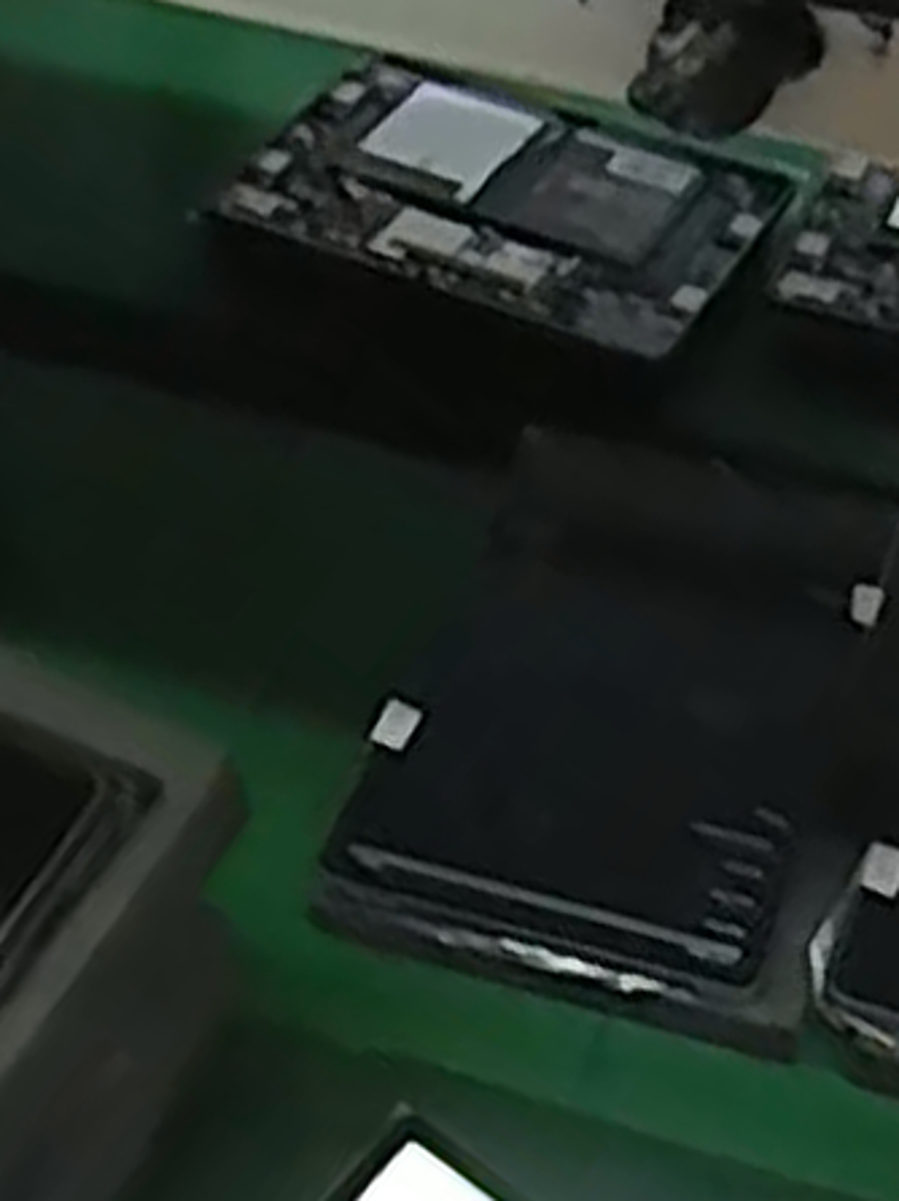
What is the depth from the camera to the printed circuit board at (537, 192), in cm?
103.3
